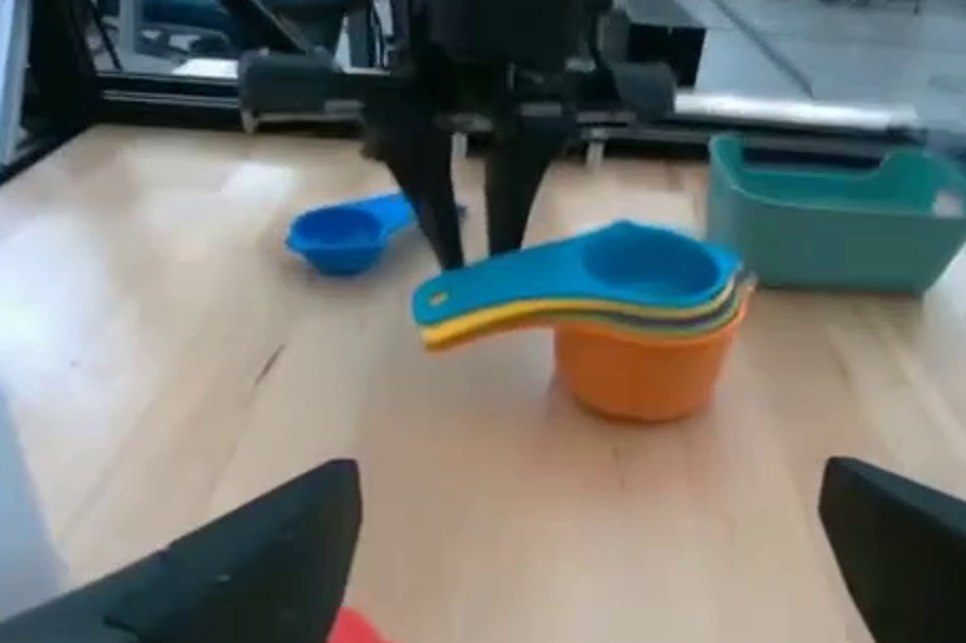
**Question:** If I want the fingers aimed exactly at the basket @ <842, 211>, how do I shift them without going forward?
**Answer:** Right by 16 centimeters and up by 1 centimeter

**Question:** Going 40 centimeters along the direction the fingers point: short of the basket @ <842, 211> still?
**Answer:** No

